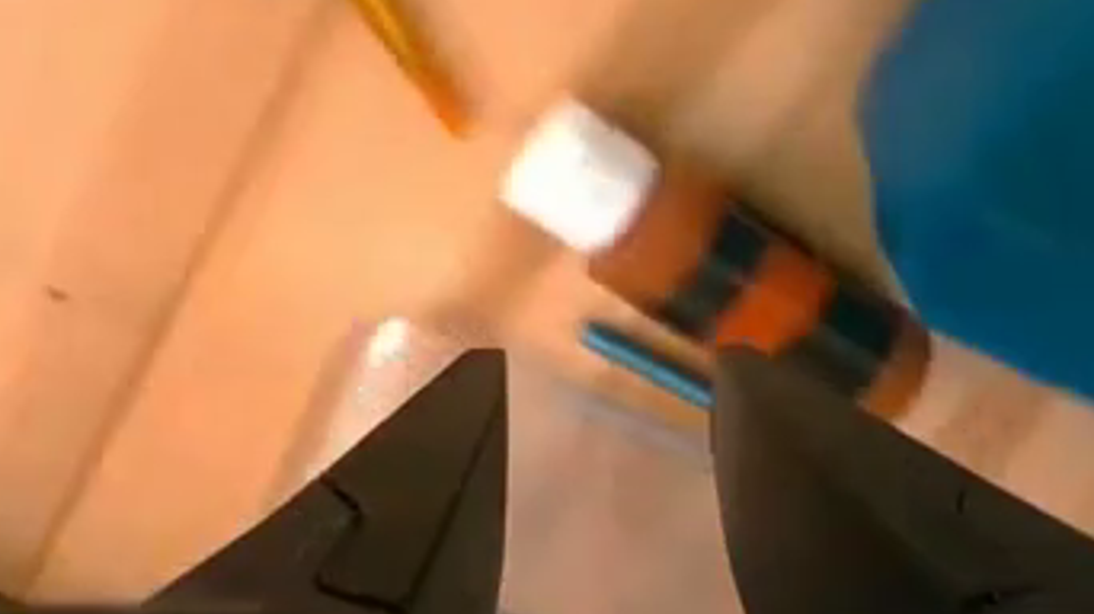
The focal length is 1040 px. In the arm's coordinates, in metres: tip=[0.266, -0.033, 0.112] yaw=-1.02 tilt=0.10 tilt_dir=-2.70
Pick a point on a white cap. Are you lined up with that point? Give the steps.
White cap: pixel (580, 180)
Where the gripper would land: (575, 39)
Error right in the image ≈ 0.000 m
Error up in the image ≈ -0.022 m
Image right, in the arm's axes = (cos(yaw), sin(yaw)) = (cos(-1.02), sin(-1.02)) = (0.523, -0.852)
Image up, in the arm's axes = (-sin(yaw), cos(yaw)) = (0.852, 0.523)
Move = error right × image right + error up × image up = 0.000 × (0.523, -0.852) + (-0.022) × (0.852, 0.523) = (-0.019, -0.012) m
Target = tip + move = (0.266, -0.033) + (-0.019, -0.012) = (0.247, -0.045) m
Length of the move = √((-0.019)² + (-0.012)²) = 0.022 m
Lined up (within 0.02 m)? 0.022 ≥ 0.02, so no
